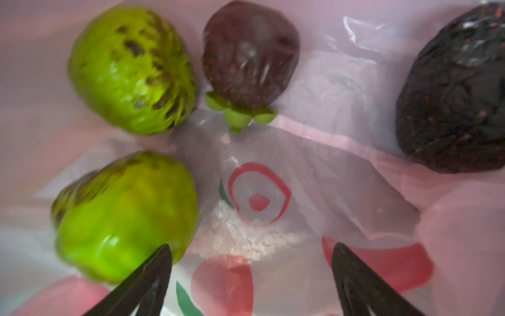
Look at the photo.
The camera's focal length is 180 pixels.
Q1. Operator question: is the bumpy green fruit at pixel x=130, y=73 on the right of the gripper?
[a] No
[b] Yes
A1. [a] No

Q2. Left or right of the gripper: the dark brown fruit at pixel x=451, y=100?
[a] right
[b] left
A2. [a] right

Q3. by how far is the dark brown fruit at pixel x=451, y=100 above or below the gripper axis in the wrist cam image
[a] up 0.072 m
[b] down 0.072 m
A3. [a] up 0.072 m

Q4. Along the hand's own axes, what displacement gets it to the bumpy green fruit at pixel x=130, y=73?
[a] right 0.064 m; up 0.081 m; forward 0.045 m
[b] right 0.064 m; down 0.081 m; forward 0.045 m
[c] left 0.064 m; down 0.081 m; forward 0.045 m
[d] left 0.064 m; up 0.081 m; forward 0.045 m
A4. [d] left 0.064 m; up 0.081 m; forward 0.045 m

